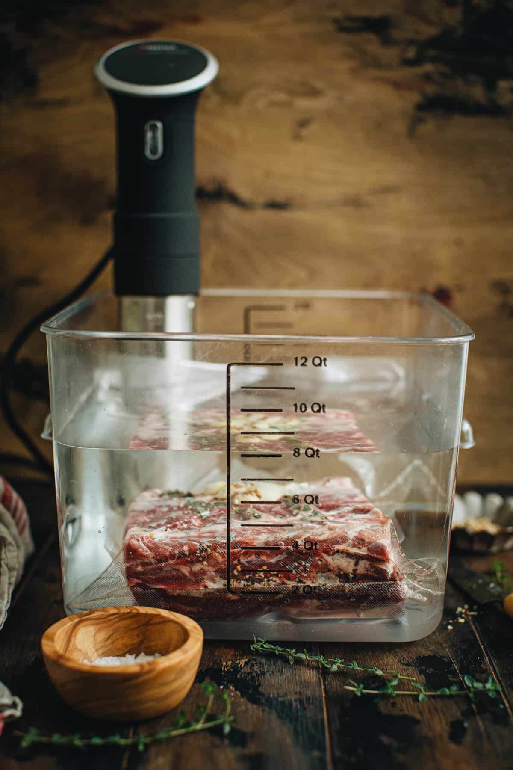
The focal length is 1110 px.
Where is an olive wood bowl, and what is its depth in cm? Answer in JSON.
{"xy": [130, 677], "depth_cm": 63.1}
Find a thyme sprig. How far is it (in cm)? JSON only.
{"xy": [387, 675], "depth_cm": 69.8}
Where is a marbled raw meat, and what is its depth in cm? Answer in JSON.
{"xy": [200, 552], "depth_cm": 71.5}
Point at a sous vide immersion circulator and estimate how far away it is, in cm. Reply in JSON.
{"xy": [155, 180], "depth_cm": 83.3}
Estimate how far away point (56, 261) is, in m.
1.011
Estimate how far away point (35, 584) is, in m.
0.823
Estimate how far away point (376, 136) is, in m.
0.985
